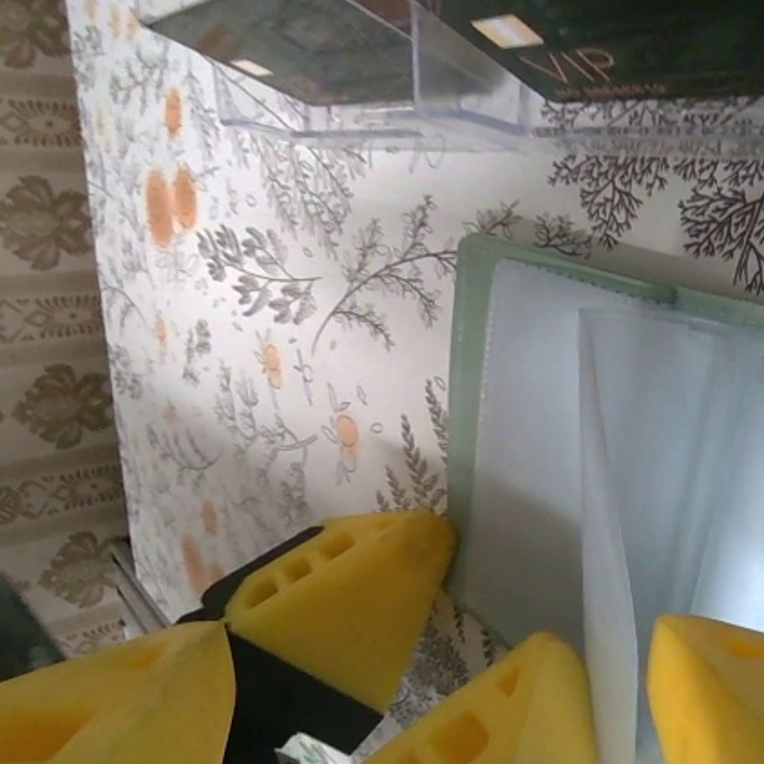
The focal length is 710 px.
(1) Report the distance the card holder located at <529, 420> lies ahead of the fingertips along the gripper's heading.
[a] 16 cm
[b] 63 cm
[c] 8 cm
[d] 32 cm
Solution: [c]
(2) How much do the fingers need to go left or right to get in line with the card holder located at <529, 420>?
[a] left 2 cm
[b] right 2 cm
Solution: [b]
